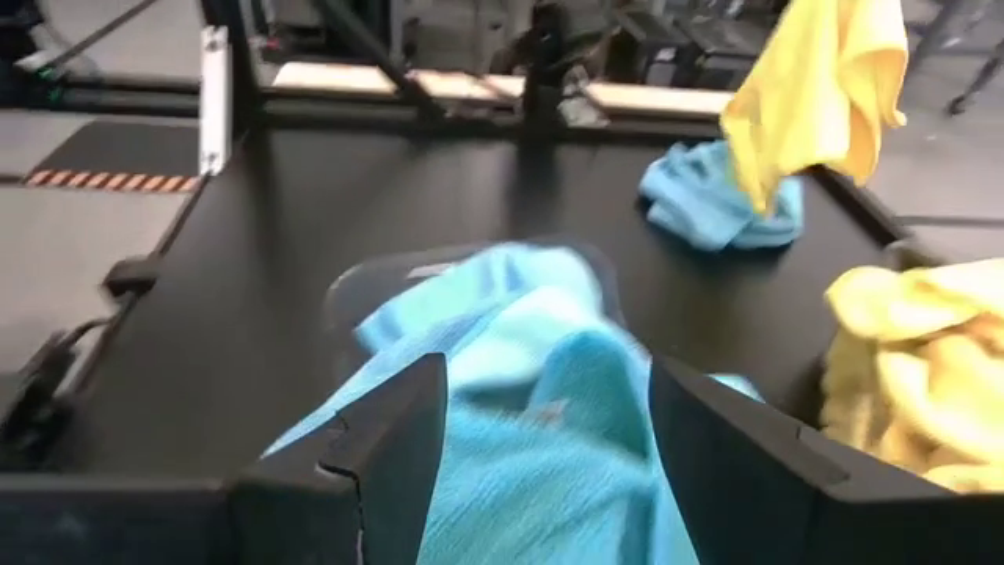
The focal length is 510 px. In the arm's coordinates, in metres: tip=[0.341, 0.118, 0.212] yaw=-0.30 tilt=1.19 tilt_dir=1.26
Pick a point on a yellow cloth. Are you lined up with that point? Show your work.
Yellow cloth: at (810, 109)
Spot straight below the gripper: (528, 521)
Gap right in the picture ≈ 0.236 m
Gap up in the picture ≈ 0.330 m
Picture right, in the arm's axes = (cos(yaw), sin(yaw)) = (cos(-0.30), sin(-0.30)) = (0.955, -0.296)
Picture up, in the arm's axes = (-sin(yaw), cos(yaw)) = (0.296, 0.955)
Move = gap right * picture right + gap up * picture up = 0.236 * (0.955, -0.296) + 0.330 * (0.296, 0.955) = (0.323, 0.245) m
Goal = tip + move = (0.341, 0.118) + (0.323, 0.245) = (0.664, 0.363) m
Distance to move = sqrt(0.323^2 + 0.245^2) = 0.405 m
Lined up (within 0.02 m)? 0.405 >= 0.02, so no
